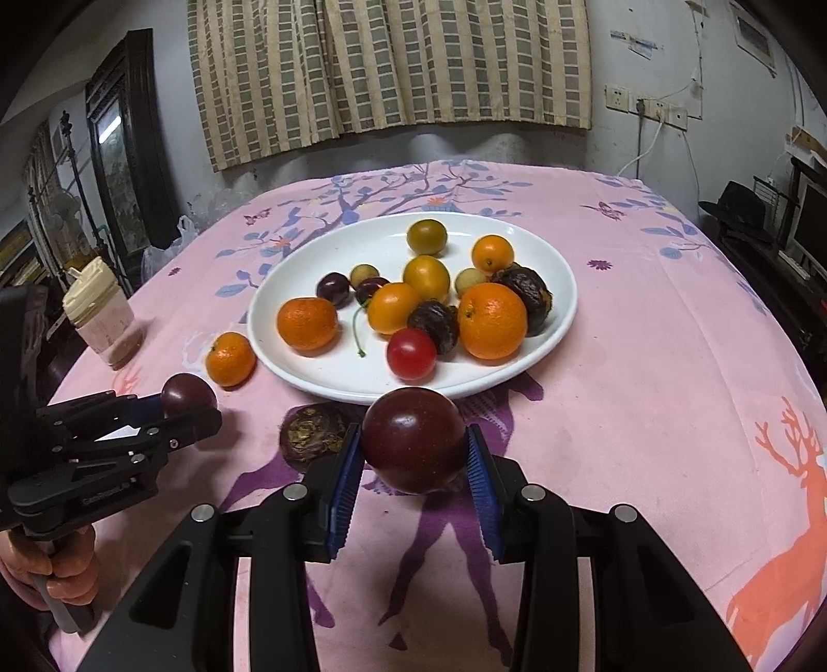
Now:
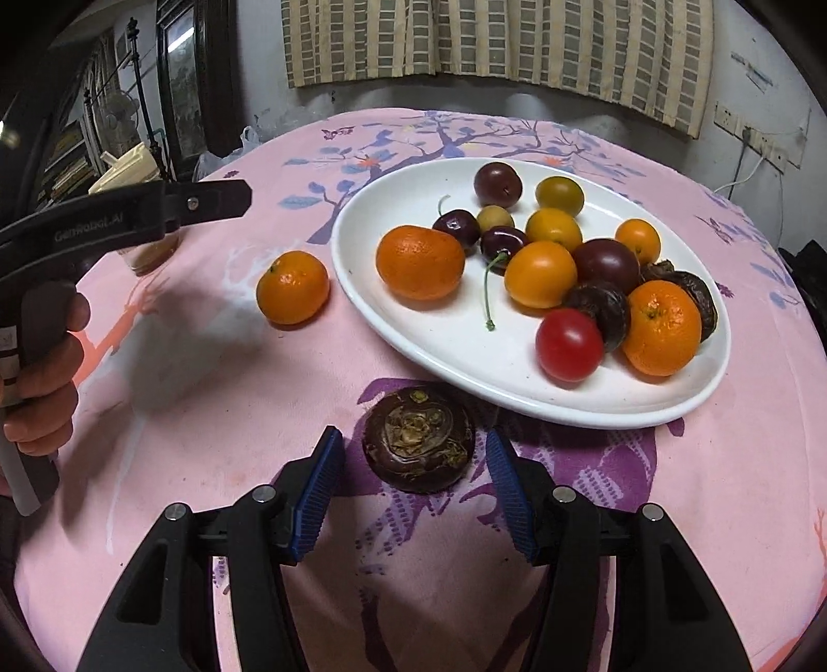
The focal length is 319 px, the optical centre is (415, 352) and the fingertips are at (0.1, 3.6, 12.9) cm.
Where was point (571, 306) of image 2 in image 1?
[411, 325]
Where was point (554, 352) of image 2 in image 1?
[397, 362]
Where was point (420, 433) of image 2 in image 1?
[308, 431]
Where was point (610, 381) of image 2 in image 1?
[457, 371]
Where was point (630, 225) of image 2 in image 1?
[481, 243]
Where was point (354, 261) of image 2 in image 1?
[263, 332]
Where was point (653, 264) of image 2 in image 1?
[503, 269]
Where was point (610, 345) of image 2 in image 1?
[445, 345]
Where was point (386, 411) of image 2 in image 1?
[288, 424]
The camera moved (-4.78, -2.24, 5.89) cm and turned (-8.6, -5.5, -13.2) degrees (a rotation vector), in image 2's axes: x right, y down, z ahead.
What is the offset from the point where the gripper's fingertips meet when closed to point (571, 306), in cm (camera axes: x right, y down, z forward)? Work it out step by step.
Same point in image 1: (411, 325)
Lens distortion: too large to triangulate
Depth ≈ 13.0 cm
Right of the camera ≈ 7.0 cm
Down from the camera ≈ -2.1 cm
From the fingertips = (right, down, depth) - fingertips = (7.0, -2.1, 13.0) - (0.1, 3.6, 12.9) = (6.9, -5.7, 0.1) cm
Between the fingers? no
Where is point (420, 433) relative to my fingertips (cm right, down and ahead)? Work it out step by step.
Same point in image 1: (308, 431)
Lens distortion: too large to triangulate
Depth ≈ 10.7 cm
Right of the camera = (x - centre x) · depth / focal length = (420 - 415) · 10.7 / 319 = 0.2 cm
Down from the camera = (y - centre y) · depth / focal length = (433 - 352) · 10.7 / 319 = 2.7 cm
From the fingertips = (right, down, depth) - fingertips = (0.2, 2.7, 10.7) - (0.1, 3.6, 12.9) = (0.1, -0.9, -2.2) cm
Between the fingers? maybe
